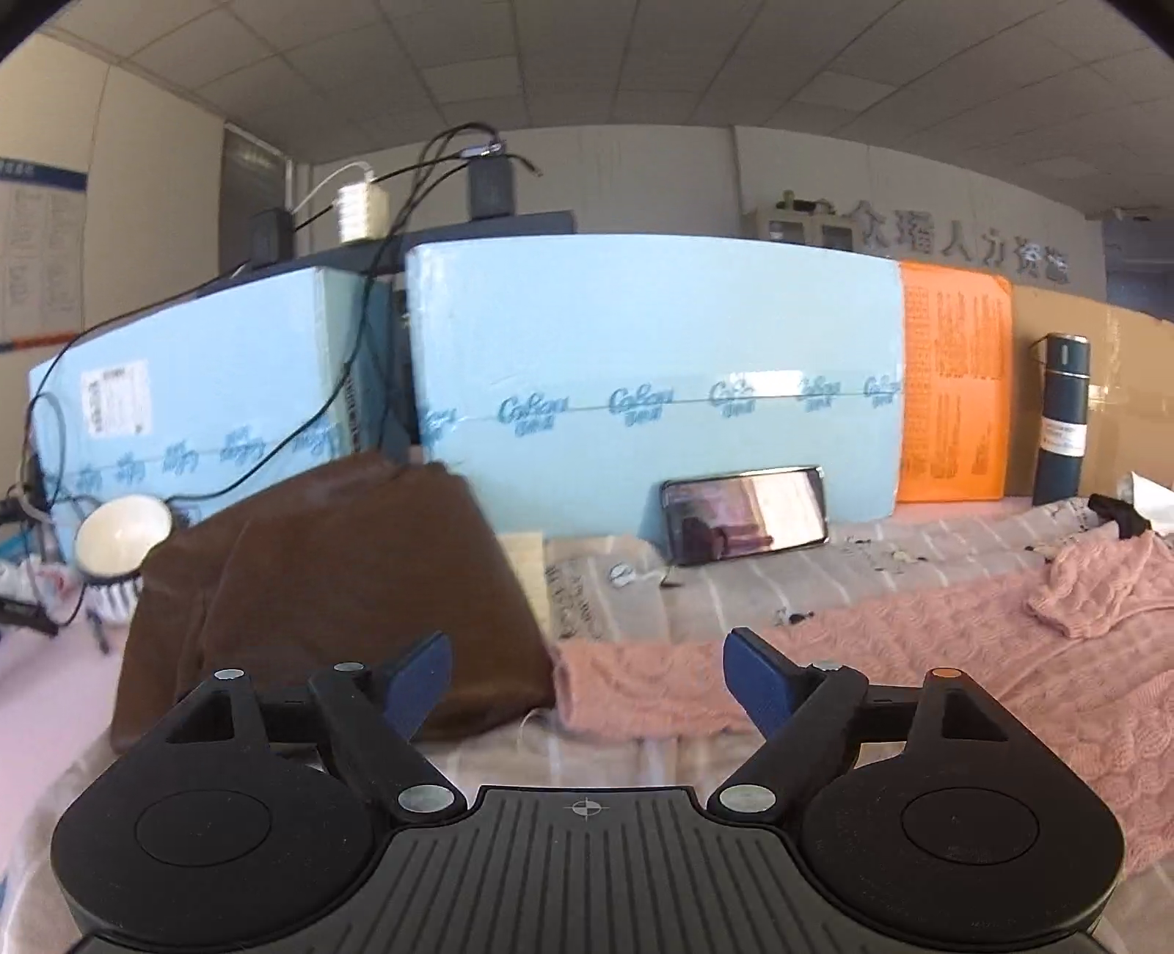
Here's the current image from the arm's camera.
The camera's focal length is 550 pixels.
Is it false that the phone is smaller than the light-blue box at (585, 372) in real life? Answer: no
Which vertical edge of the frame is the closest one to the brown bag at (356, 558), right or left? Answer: left
